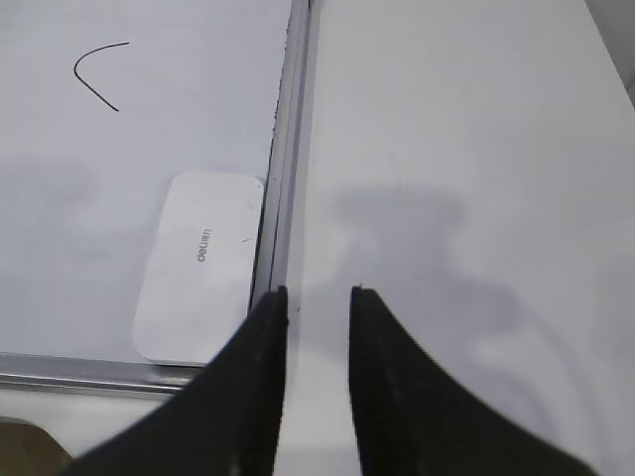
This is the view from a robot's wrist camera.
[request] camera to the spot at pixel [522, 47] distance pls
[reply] Approximately 50.8 cm.
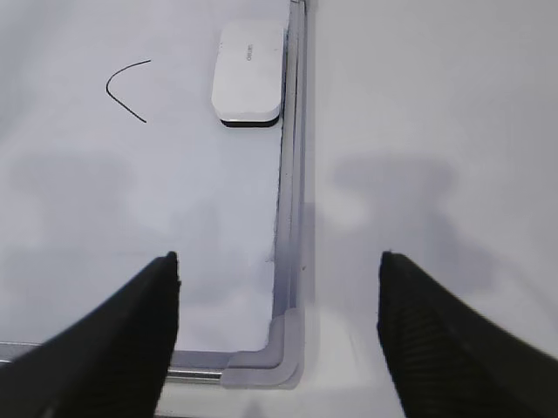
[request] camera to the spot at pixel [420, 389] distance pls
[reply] Approximately 9.2 cm.
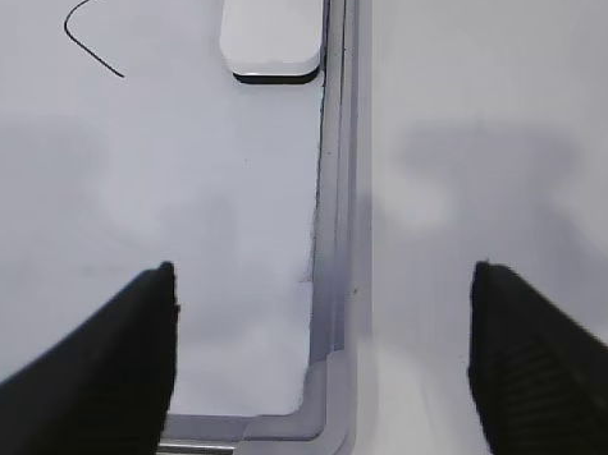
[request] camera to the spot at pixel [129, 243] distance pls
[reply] Approximately 34.3 cm.
